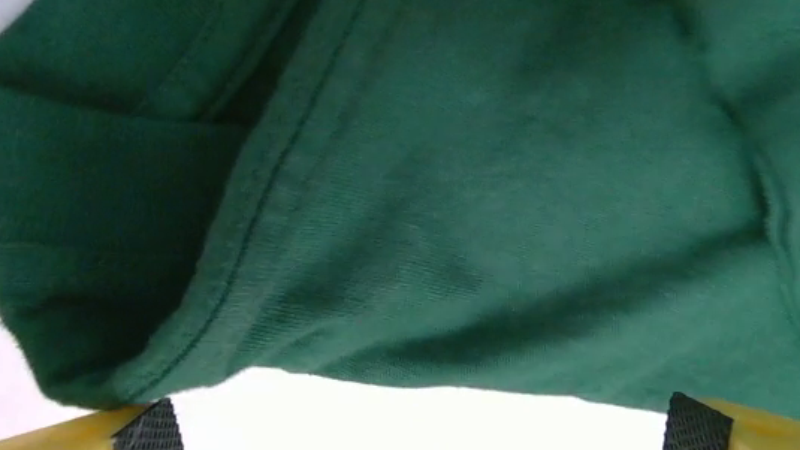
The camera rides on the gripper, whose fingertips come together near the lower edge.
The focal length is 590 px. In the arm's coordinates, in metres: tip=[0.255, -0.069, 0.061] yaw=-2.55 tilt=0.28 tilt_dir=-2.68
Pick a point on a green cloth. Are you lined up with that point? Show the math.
Green cloth: pixel (488, 121)
Where the gripper would land: (378, 320)
Gap right in the image ≈ 0.025 m
Gap up in the image ≈ 0.037 m
Image right, in the arm's axes = (cos(yaw), sin(yaw)) = (cos(-2.55), sin(-2.55)) = (-0.830, -0.558)
Image up, in the arm's axes = (-sin(yaw), cos(yaw)) = (0.558, -0.830)
Move = gap right · image right + gap up · image up = 0.025 · (-0.830, -0.558) + 0.037 · (0.558, -0.830) = (0.000, -0.045) m
Goal = tip + move = (0.255, -0.069) + (0.000, -0.045) = (0.255, -0.114) m
Length of the move = √(0.000² + (-0.045)²) = 0.045 m
Lined up (within 0.02 m)? 0.045 ≥ 0.02, so no
